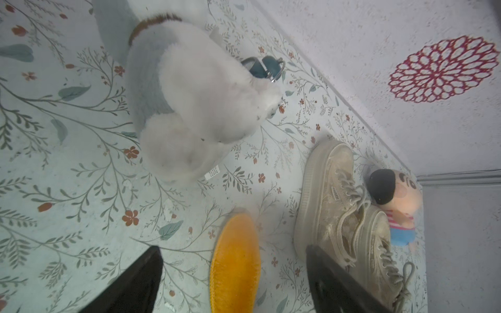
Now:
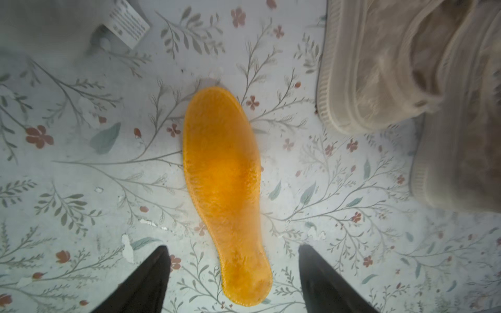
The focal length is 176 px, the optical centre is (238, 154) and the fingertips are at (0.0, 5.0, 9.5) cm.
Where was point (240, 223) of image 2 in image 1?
out of view
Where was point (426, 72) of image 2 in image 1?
[348, 239]
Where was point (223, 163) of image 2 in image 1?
[237, 267]
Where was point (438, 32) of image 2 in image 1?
[351, 220]
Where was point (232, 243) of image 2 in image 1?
out of view
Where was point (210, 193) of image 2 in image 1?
[224, 290]
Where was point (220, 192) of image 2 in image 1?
[229, 290]
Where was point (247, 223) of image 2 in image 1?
out of view
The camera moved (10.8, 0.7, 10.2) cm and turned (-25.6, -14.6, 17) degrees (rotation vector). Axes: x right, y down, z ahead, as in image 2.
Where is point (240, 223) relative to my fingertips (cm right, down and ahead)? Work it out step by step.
Match in image 1: out of view, so can't triangulate
Depth: about 18.1 cm
Right of the camera: about 0.2 cm
Down from the camera: about 6.6 cm
Offset = (right, down, depth) - fingertips = (0.2, 6.6, 18.1) - (0.0, 5.0, 9.5) = (0.2, 1.6, 8.6) cm
Would closing now pinch that exact spot? no
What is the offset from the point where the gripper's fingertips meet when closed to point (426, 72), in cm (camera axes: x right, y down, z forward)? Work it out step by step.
Match in image 1: (348, 239)
Lens distortion: small, but non-square pixels can throw off triangulation
Depth: about 14.2 cm
Right of the camera: about 15.3 cm
Down from the camera: about -6.3 cm
Offset = (right, down, depth) - fingertips = (15.3, -6.3, 14.2) - (0.0, 5.0, 9.5) = (15.3, -11.3, 4.7) cm
Would closing now pinch that exact spot? no
